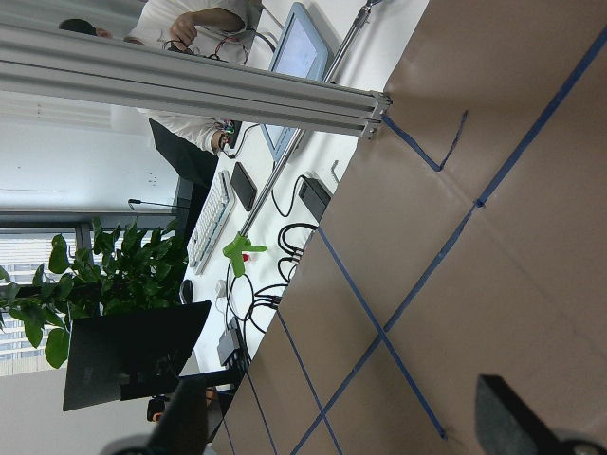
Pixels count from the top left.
**Question:** Who is nearer to the camera, the surface at [106, 67] or the surface at [408, 53]?
**Answer:** the surface at [106, 67]

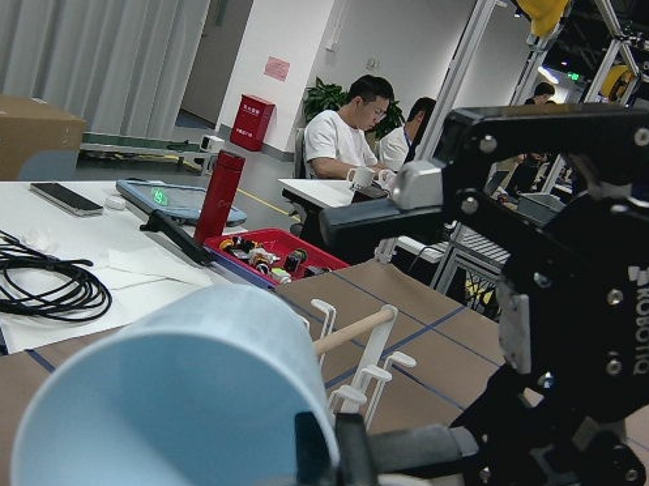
**Question:** Who is nearer to the camera, the surface at [110, 226] or the surface at [277, 315]?
**Answer:** the surface at [277, 315]

